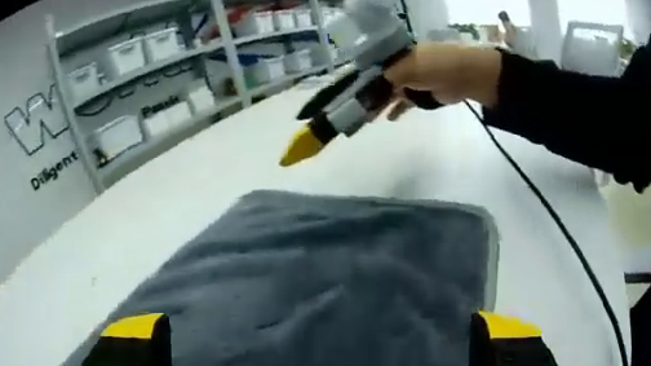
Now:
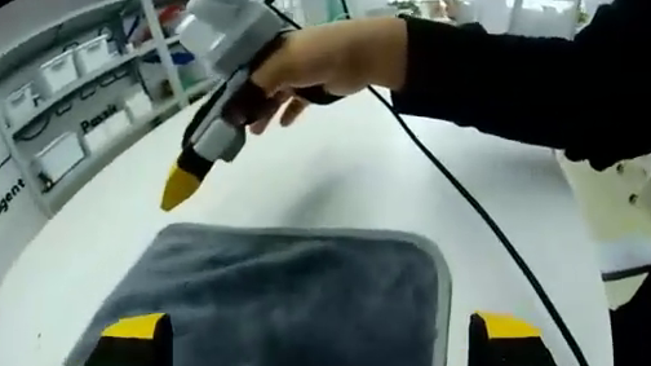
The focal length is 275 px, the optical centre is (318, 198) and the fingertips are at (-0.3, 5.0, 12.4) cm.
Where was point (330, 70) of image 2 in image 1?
[441, 81]
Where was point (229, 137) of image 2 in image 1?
[358, 115]
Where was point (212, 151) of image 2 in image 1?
[340, 124]
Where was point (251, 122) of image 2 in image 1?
[373, 108]
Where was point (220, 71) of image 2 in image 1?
[356, 64]
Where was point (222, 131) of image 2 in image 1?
[354, 109]
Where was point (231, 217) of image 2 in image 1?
[319, 186]
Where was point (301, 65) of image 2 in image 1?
[421, 72]
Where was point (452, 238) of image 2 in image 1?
[507, 213]
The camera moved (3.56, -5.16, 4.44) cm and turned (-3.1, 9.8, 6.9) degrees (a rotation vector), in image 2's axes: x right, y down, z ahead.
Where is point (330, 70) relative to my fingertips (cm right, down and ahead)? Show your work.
Same point in image 1: (441, 81)
Lens distortion: too large to triangulate
Depth ≈ 19.1 cm
Right of the camera ≈ 0.8 cm
Down from the camera ≈ -9.6 cm
Offset = (right, down, depth) - fingertips = (0.8, -9.6, 19.1) - (-0.3, 5.0, 12.4) = (1.1, -14.6, 6.7) cm
Would the fingertips close on that exact spot? no
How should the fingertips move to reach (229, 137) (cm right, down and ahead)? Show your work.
Same point in image 1: (358, 115)
Lens distortion: too large to triangulate
Depth ≈ 20.0 cm
Right of the camera ≈ -6.9 cm
Down from the camera ≈ -4.7 cm
Offset = (right, down, depth) - fingertips = (-6.9, -4.7, 20.0) - (-0.3, 5.0, 12.4) = (-6.6, -9.7, 7.6) cm
Would the fingertips close on that exact spot? no
